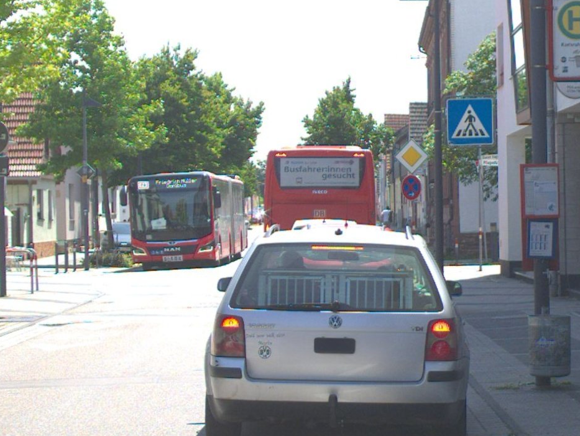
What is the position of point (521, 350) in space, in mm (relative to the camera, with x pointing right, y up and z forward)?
(2565, -1453, 23505)

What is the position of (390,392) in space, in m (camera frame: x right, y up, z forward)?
(0.61, -1.06, 12.97)

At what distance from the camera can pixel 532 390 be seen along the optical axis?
59.8ft

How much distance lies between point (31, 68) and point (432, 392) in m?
23.1

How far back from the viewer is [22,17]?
34.3m

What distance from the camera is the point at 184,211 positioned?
6470 centimetres

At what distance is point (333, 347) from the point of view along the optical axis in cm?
1315

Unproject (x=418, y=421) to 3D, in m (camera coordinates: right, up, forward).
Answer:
(0.80, -1.25, 13.13)

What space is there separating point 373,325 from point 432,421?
0.72 m

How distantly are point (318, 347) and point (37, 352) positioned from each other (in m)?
11.8

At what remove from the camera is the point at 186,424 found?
609 inches

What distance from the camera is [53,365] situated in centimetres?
2208

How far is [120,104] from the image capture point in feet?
238

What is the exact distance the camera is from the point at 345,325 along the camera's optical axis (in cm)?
1309

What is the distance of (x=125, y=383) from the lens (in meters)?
19.3
